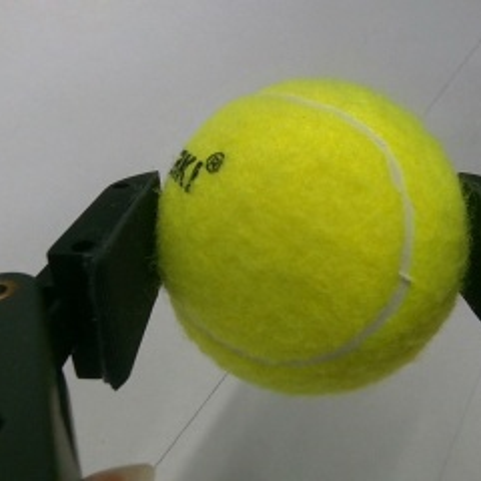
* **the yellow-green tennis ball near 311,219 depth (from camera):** 62 millimeters.
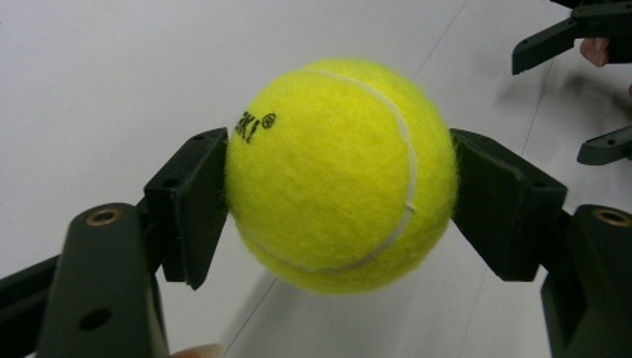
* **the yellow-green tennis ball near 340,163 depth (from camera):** 62 millimeters.
